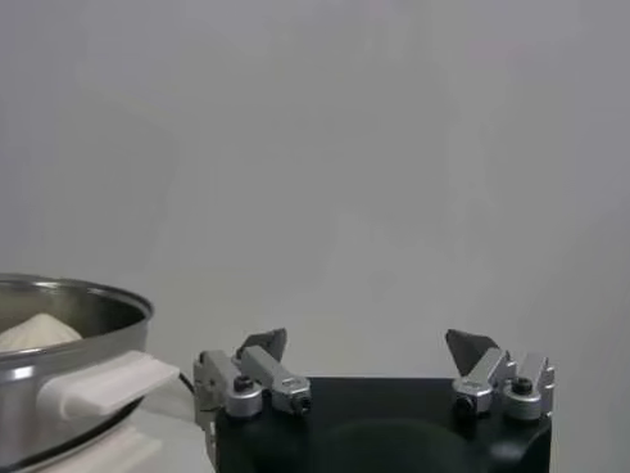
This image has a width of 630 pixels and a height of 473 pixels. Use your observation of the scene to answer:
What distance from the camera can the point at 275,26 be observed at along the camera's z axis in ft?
2.042

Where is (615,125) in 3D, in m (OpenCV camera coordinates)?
(0.359, -0.133, 0.471)

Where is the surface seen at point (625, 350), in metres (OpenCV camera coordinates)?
(0.368, 0.135, 0.465)

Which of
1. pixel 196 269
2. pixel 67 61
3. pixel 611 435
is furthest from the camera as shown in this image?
pixel 67 61

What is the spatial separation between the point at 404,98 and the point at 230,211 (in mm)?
298

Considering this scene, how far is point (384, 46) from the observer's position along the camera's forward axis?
569 mm

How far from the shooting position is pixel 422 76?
550 millimetres

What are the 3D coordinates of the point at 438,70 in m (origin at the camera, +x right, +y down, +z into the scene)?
(0.163, -0.219, 0.543)

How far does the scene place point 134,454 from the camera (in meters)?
0.307

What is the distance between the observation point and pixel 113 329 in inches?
17.95

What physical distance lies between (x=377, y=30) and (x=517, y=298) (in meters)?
0.404

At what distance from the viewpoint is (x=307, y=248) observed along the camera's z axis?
599 mm

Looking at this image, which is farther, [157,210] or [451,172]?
[157,210]

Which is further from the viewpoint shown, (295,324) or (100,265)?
(100,265)

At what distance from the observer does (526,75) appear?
50.6 cm

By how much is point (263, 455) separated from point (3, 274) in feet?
1.600

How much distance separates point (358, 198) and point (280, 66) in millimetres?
228

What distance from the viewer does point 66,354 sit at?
10.79 inches

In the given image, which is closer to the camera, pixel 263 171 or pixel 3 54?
pixel 263 171

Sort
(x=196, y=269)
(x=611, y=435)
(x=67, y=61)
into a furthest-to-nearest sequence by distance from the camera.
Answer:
(x=67, y=61), (x=196, y=269), (x=611, y=435)

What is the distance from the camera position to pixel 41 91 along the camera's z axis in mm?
741

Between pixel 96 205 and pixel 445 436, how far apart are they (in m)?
0.708

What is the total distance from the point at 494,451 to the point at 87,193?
0.738 m
